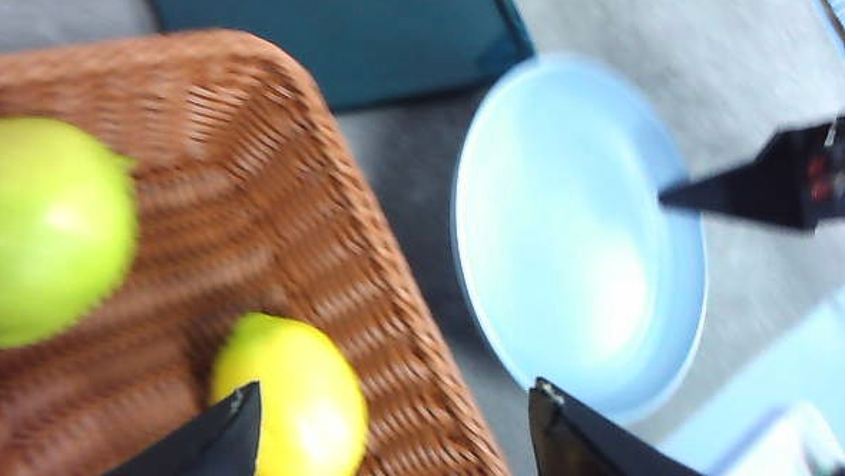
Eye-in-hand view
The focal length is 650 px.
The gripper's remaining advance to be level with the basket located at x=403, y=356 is 14.9 centimeters.
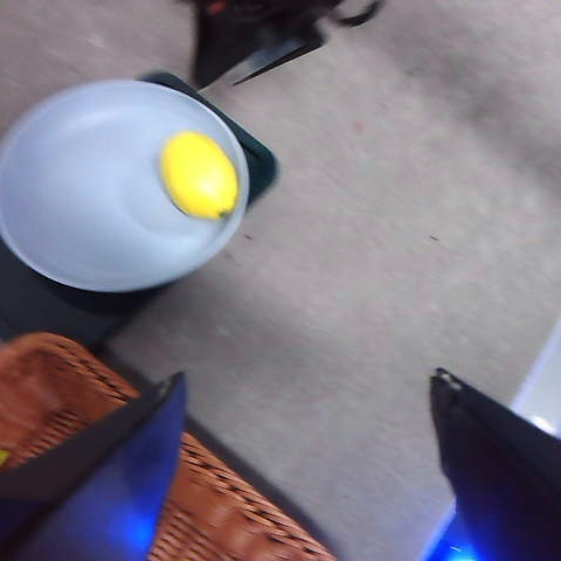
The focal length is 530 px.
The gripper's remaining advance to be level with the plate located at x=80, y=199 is 34.0 centimeters.
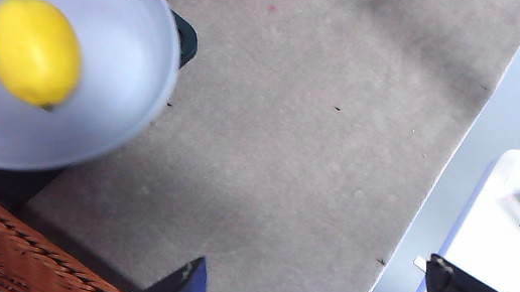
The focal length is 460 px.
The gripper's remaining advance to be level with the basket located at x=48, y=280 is 16.2 centimeters.
